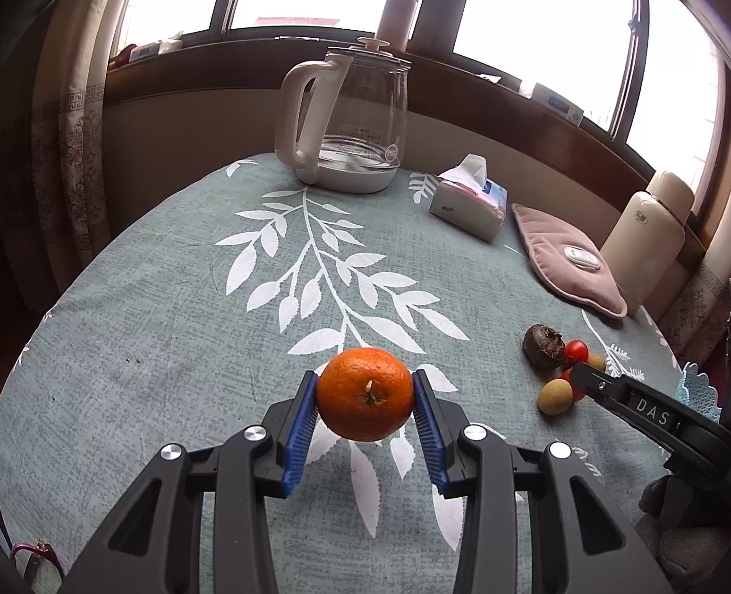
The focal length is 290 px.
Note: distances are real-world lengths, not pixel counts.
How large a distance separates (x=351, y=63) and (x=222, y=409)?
354 mm

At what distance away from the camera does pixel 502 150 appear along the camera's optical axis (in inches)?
18.82

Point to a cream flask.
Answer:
[647, 233]

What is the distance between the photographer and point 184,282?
17.8 centimetres

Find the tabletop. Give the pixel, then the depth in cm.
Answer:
(179,322), 15.5 cm

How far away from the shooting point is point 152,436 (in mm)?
103

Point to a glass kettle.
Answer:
[354, 119]

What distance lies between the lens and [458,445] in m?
0.071

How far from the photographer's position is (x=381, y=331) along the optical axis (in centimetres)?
19.5

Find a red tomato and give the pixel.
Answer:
(577, 352)

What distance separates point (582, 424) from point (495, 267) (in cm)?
18.3

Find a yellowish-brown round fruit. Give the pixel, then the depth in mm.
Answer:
(553,403), 163 mm

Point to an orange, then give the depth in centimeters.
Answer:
[366,401], 9.9 centimeters

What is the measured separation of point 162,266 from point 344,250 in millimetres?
154

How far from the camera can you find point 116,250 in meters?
0.176

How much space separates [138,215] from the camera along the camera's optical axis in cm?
62.4

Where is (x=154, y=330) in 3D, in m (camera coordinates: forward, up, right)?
(0.144, -0.020, -0.130)

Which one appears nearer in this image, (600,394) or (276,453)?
(276,453)

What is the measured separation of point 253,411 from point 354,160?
323mm

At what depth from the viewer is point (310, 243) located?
0.804ft

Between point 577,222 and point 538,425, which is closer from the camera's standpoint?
point 538,425

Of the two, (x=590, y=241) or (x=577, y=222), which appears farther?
(x=577, y=222)

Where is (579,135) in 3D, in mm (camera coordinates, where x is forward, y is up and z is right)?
(410, 338, 444)
